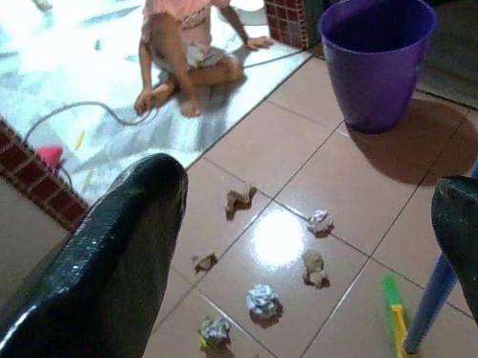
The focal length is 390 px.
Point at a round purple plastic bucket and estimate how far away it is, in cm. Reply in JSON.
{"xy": [376, 55], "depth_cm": 82.9}
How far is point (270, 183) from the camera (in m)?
1.001
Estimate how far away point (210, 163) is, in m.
1.075
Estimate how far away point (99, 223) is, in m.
0.066
